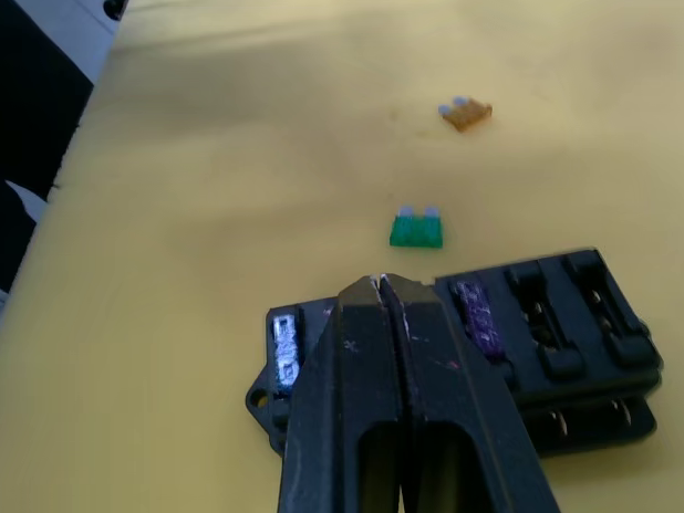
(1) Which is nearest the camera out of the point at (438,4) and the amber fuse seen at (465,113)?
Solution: amber fuse seen at (465,113)
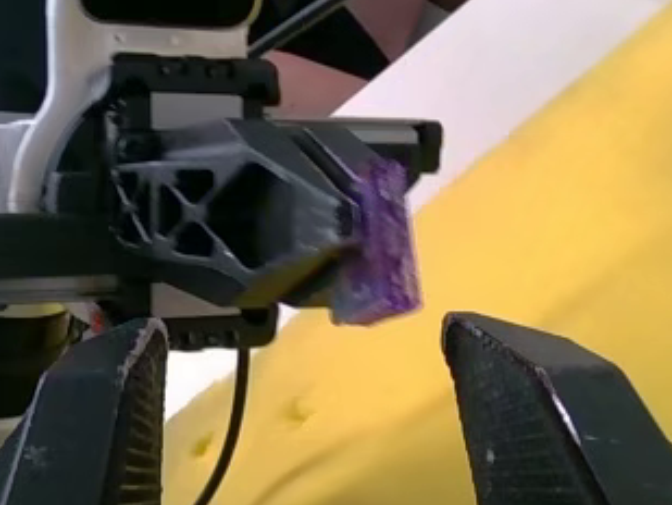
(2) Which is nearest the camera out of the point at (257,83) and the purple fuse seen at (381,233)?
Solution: purple fuse seen at (381,233)
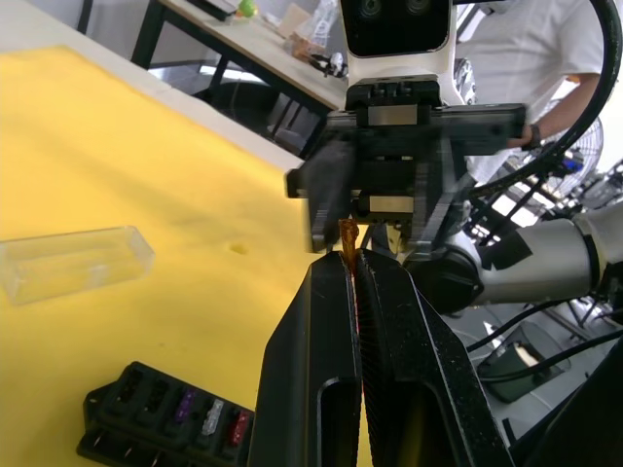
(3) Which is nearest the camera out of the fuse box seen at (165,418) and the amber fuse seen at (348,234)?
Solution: amber fuse
